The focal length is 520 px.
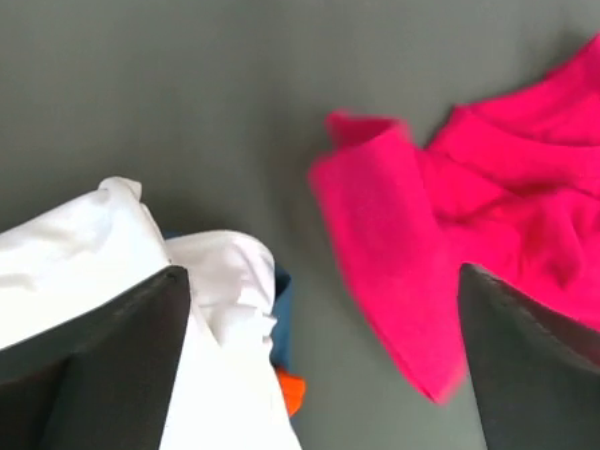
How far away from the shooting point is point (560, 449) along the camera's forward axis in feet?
0.275

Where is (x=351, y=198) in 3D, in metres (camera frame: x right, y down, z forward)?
(0.029, -0.015, 0.292)

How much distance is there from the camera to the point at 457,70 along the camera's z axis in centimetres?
32.5

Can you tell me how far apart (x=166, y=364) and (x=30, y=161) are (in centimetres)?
24.1

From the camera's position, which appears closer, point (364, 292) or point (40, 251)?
point (40, 251)

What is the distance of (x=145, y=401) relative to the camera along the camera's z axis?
11.7 centimetres

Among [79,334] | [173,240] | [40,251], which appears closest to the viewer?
[79,334]

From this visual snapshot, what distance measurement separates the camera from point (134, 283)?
0.779 feet

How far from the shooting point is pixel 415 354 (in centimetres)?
31.2

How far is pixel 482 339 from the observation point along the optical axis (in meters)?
0.125

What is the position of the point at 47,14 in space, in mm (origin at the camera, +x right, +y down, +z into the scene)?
(-152, -127, 314)

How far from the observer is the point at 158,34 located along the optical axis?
31.7 centimetres

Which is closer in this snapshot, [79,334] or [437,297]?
[79,334]

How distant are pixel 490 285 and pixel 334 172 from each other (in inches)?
7.28

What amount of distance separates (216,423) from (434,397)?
0.507 feet

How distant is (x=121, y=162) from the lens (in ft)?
1.059

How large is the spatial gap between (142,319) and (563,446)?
0.084 m

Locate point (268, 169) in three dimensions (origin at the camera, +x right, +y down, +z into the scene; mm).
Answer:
(-19, -35, 327)

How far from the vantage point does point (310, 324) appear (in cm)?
33.6

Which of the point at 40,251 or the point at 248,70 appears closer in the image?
the point at 40,251

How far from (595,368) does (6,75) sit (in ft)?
1.130

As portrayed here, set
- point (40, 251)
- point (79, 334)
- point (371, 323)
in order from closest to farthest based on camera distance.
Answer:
1. point (79, 334)
2. point (40, 251)
3. point (371, 323)

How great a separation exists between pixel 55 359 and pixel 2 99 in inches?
11.39
